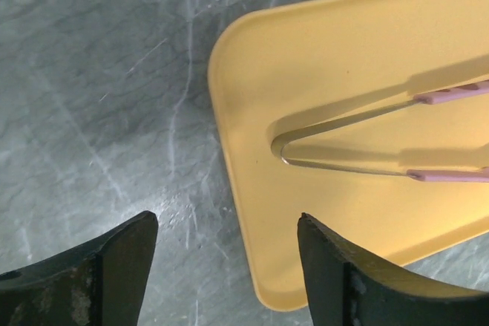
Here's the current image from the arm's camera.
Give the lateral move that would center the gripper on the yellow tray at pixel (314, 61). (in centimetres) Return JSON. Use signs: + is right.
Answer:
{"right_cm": 5.4}
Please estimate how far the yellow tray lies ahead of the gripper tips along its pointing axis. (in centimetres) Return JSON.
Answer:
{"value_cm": 10.8}
